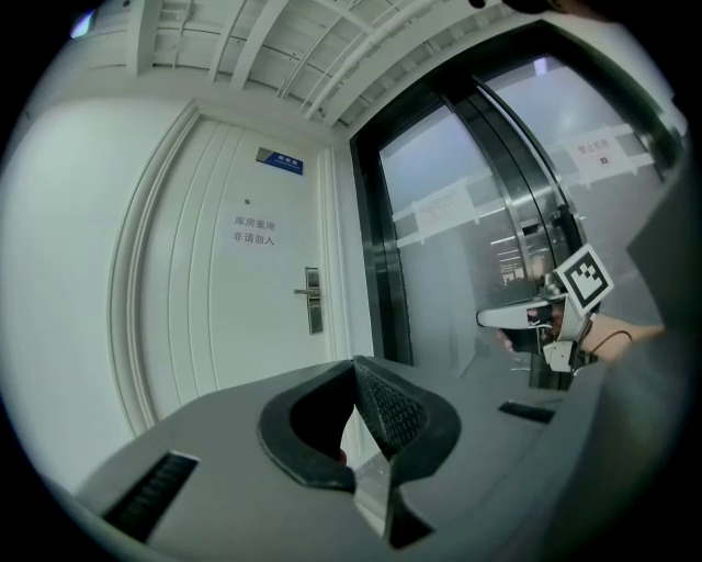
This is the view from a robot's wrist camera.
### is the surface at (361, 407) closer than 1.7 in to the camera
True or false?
False.

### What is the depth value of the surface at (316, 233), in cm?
90.4

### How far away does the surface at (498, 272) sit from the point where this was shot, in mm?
615

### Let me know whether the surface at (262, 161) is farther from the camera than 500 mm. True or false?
True.

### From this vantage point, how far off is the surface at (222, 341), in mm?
510

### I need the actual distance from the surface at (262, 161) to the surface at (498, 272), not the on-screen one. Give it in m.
1.332

